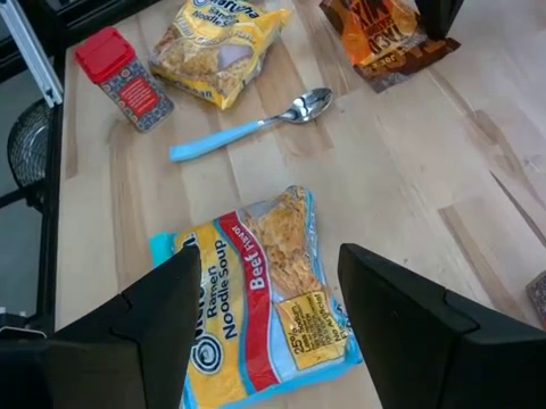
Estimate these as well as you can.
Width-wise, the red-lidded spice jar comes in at 0.040 m.
